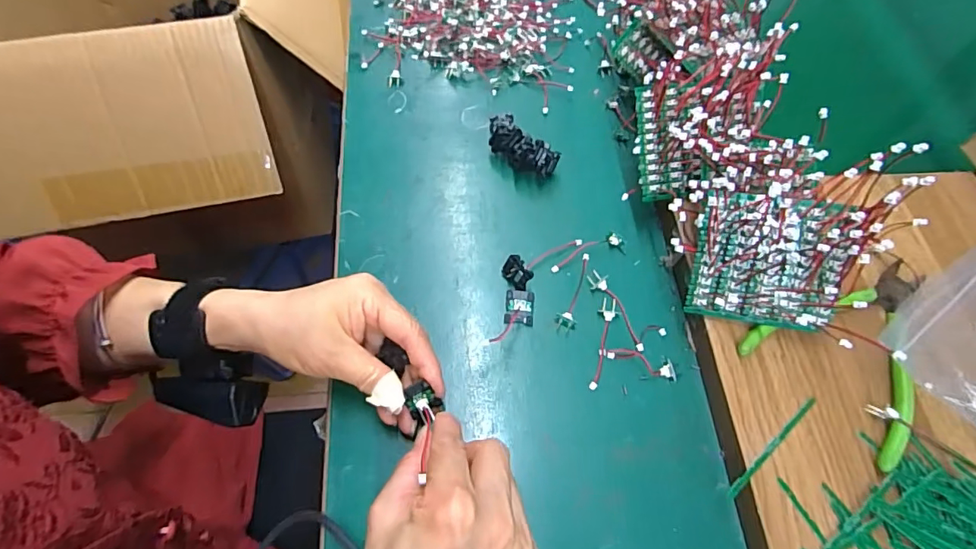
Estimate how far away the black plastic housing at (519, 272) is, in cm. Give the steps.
Edge pixels: (504, 262), (526, 290)
Actual span parallel to the image plane ≈ 2.6 cm
Apparent span = √((526 − 504)² + (290 − 262)²) = 36 px
Focal length ≈ 500 px
Depth = focal length × actual span / apparent span = 500 × 2.6 / 36 = 36.1 cm
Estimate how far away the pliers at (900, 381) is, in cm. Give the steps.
Edge pixels: (887, 266), (887, 473)
Actual span parallel to the image plane ≈ 13.6 cm
Apparent span = 473 − 266 = 207 px
Depth = focal length × actual span / apparent span = 500 × 13.6 / 207 = 32.9 cm
